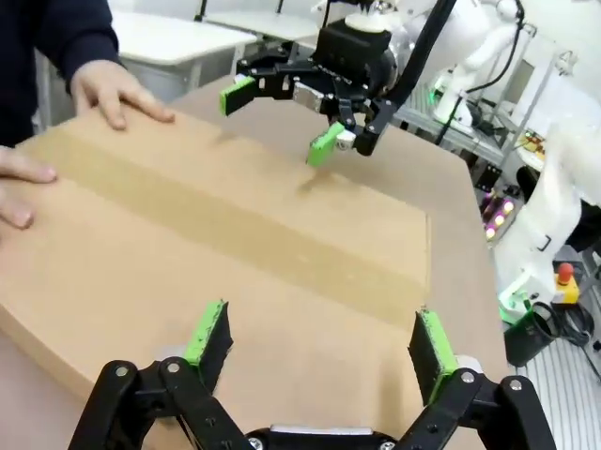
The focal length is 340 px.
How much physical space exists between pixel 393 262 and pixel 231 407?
148 mm

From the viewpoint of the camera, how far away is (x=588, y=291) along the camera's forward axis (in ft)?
2.145

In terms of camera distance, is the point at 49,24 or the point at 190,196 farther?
the point at 49,24

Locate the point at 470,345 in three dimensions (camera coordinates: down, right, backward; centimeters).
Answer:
(12.7, 18.6, -32.9)

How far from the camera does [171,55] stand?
31.57 inches

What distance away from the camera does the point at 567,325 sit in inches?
22.51

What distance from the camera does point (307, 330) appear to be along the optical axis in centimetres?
17.2

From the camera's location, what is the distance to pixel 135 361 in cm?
13.4

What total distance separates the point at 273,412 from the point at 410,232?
0.588 feet

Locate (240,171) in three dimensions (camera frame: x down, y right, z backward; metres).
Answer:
(-0.047, -0.048, -0.265)

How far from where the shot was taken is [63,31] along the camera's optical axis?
297mm

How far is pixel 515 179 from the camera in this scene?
1.873 meters

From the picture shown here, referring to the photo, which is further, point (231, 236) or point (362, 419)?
point (231, 236)

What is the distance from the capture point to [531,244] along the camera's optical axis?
1.720ft

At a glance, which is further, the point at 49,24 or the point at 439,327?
the point at 49,24

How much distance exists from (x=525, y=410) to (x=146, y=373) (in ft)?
0.380

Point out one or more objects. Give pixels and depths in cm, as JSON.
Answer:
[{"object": "box", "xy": [236, 235], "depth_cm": 21.0}]

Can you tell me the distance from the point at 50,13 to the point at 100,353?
433mm
